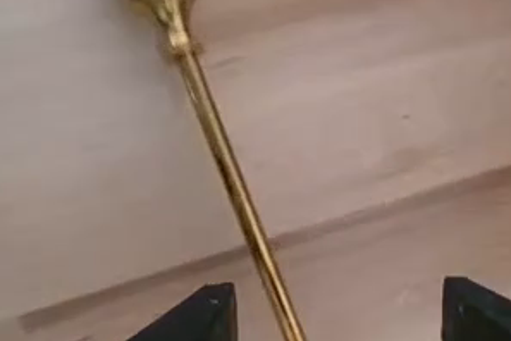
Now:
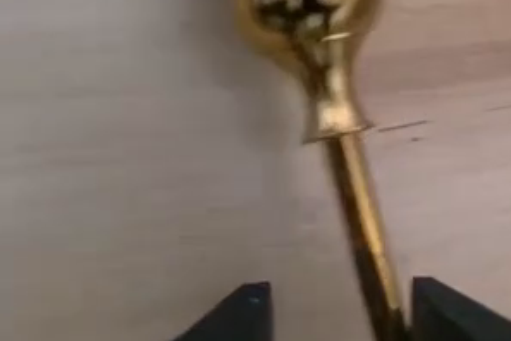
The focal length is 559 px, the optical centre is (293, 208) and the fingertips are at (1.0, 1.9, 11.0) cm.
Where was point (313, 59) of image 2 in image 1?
[160, 14]
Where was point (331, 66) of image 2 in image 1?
[172, 15]
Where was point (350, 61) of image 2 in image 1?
[184, 12]
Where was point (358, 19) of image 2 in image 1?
out of view
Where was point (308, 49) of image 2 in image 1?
[157, 8]
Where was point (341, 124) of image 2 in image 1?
[182, 45]
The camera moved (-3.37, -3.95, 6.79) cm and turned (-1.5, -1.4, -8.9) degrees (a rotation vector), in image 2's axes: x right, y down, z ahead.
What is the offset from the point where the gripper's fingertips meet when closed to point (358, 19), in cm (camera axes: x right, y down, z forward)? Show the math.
In image 1: out of view, so can't triangulate
Estimated depth ≈ 9.3 cm
Right of the camera = (x - centre x) * depth / focal length = (358 - 293) * 9.3 / 559 = 1.1 cm
Down from the camera = (y - centre y) * depth / focal length = (19 - 208) * 9.3 / 559 = -3.1 cm
From the fingertips = (right, down, depth) - fingertips = (1.1, -3.1, 9.3) - (1.0, 1.9, 11.0) = (0.1, -5.0, -1.7) cm
Between the fingers? no
